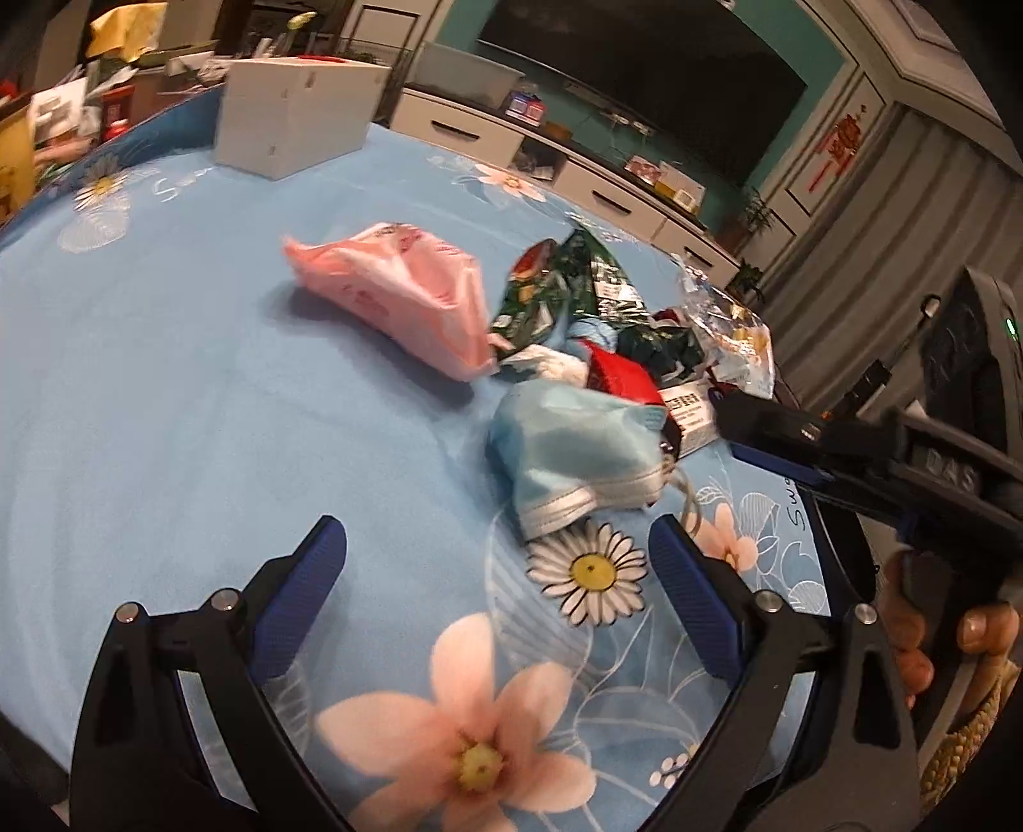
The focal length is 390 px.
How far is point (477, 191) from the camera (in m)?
0.434
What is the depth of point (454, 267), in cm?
16.5
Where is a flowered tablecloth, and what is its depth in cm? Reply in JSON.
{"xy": [191, 397], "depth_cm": 14.2}
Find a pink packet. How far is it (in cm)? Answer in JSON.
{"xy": [397, 295], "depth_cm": 17.0}
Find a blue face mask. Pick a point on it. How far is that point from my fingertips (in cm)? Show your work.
Where the fingertips would meet: at (494, 514), depth ≈ 13.1 cm
Blue face mask: at (575, 448), depth ≈ 14.9 cm
Ahead = object depth − fingertip depth = 14.9 − 13.1 = 1.8 cm
Right of the fingertips ≈ 3.1 cm
Down from the fingertips ≈ -2.1 cm
Distance = √(ahead² + right² + down²) = √(1.8² + 3.1² + (-2.1)²) = 4.2 cm
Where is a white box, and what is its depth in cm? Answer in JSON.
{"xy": [288, 121], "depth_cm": 24.2}
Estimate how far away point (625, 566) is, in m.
0.186
